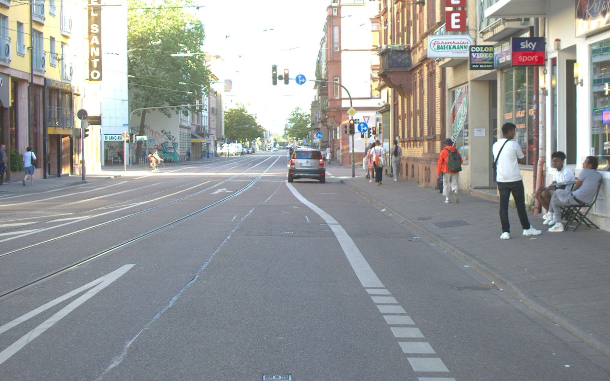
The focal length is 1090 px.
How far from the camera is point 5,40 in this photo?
48298mm

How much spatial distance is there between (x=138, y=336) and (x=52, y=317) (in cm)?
141

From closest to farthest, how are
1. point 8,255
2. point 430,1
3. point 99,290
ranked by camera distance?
point 99,290 < point 8,255 < point 430,1

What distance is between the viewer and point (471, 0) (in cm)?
2916

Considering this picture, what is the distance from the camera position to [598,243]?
15.3 m

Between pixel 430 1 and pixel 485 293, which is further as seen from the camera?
pixel 430 1

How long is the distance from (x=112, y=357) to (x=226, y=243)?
30.4 feet

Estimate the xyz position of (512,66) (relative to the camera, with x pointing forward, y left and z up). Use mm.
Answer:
(25742, -4952, 2828)

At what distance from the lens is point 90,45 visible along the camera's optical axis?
66.9 meters

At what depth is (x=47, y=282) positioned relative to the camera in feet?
42.2

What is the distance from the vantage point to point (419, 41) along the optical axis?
151 feet

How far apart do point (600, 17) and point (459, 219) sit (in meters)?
5.79

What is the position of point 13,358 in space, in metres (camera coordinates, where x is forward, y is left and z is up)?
(8.11, 2.15, -1.27)

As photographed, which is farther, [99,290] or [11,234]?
[11,234]

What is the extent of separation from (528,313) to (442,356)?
261 cm

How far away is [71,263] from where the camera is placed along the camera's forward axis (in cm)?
1482

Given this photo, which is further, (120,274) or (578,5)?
(578,5)

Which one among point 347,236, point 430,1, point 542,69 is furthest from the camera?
point 430,1

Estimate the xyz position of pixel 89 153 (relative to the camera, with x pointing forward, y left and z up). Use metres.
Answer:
(67.74, 13.27, 2.03)

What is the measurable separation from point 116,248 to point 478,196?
537 inches

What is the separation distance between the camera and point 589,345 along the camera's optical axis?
354 inches

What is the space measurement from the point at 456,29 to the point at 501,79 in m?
2.20

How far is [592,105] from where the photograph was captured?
18.5 metres
